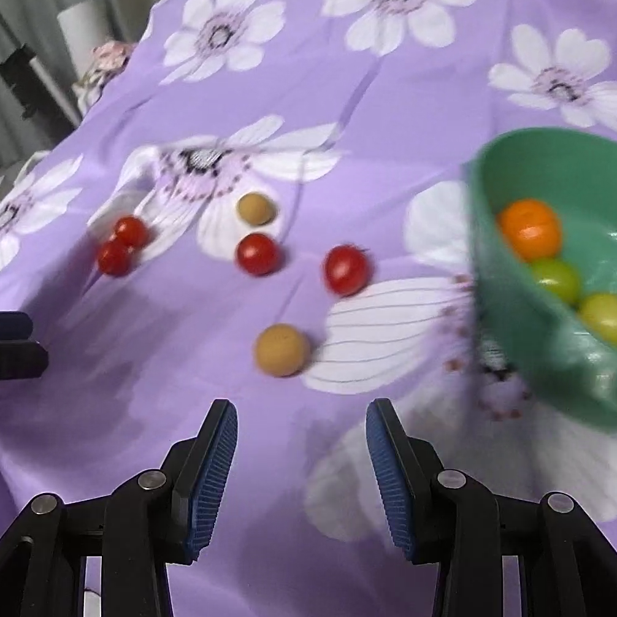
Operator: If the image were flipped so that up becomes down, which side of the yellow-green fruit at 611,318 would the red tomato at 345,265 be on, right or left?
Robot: left
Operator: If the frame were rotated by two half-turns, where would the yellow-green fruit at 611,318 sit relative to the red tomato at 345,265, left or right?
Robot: right
